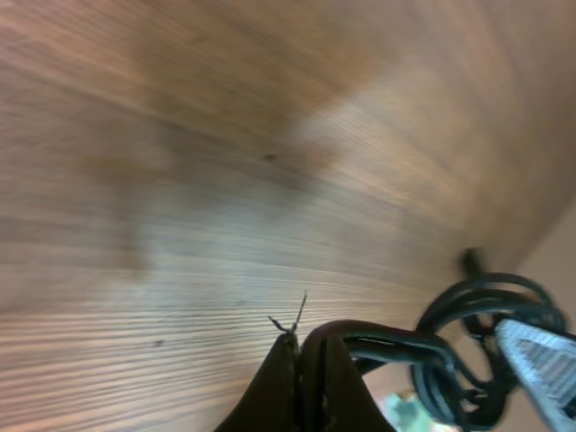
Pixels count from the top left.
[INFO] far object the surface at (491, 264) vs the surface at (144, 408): the surface at (491, 264)
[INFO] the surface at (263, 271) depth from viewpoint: 30.0 cm
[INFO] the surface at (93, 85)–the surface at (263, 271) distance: 17.8 cm
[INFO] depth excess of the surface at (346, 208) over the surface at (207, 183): 8.9 cm
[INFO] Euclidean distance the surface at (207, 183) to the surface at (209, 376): 20.0 cm
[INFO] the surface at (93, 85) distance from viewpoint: 16.3 cm
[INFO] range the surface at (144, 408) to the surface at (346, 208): 22.8 cm
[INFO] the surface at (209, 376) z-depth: 34.3 cm
